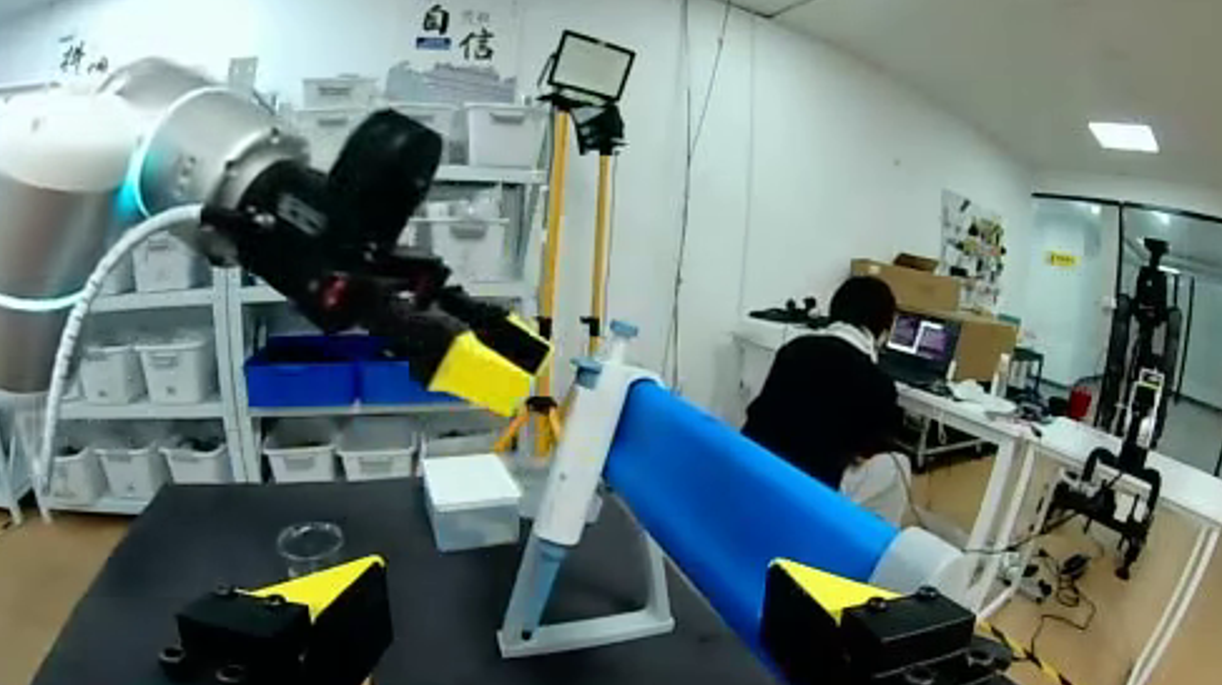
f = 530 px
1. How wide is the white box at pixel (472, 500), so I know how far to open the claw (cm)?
10.9 cm
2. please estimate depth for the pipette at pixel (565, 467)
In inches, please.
12.6 in
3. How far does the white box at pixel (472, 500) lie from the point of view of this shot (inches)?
22.9 in
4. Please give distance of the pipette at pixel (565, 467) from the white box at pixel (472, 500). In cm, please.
29.5 cm
